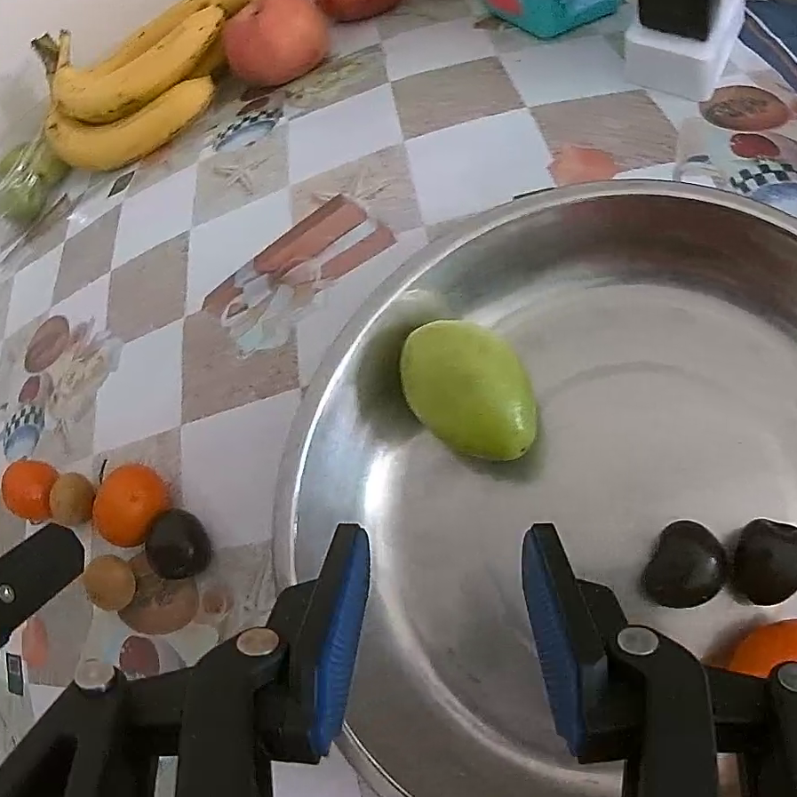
check: width of the green pear-like fruit @ (x=466, y=385) < 90 millimetres?

Yes

I'd like the real length of the green pear-like fruit @ (x=466, y=385), please. Report lengths in mm. Roughly is fine. Use a full sentence.

The longest measurement of the green pear-like fruit @ (x=466, y=385) is around 53 millimetres.

What is the distance between the camera and the orange fruit @ (x=134, y=493) (mm)? Roughly is fine. Use a full sentence.

The camera is separated from the orange fruit @ (x=134, y=493) by 193 millimetres.

I'd like the distance from the camera to the green pear-like fruit @ (x=466, y=385). Report lengths in mm. Roughly is fine. Use a full sentence.

The green pear-like fruit @ (x=466, y=385) sits 165 millimetres from the camera.

What's the range from the camera to the steel bowl (mm)? Roughly is fine. Use a full sentence.

In camera coordinates, the steel bowl has a depth of 177 millimetres.

Now find how far the orange fruit @ (x=134, y=493) is from the green pear-like fruit @ (x=466, y=385). Report lengths in mm. Roughly is fine. Use a full sentence.

The distance separating the green pear-like fruit @ (x=466, y=385) and the orange fruit @ (x=134, y=493) is roughly 140 millimetres.

